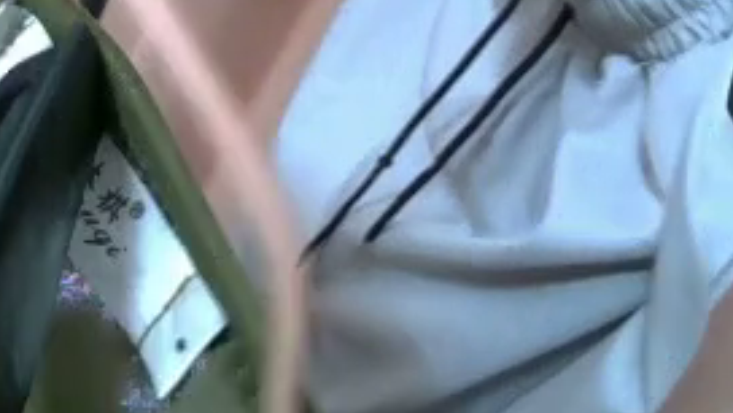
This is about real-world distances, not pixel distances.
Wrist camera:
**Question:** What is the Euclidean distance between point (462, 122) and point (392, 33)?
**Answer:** 164 millimetres

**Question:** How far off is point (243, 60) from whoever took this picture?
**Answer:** 923 millimetres

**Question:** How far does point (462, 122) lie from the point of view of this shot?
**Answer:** 407 millimetres

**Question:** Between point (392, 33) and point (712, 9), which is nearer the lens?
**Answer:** point (712, 9)

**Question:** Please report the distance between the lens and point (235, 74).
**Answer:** 934 millimetres

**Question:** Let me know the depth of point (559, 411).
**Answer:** 282 millimetres

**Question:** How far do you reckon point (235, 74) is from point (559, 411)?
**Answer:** 712 millimetres

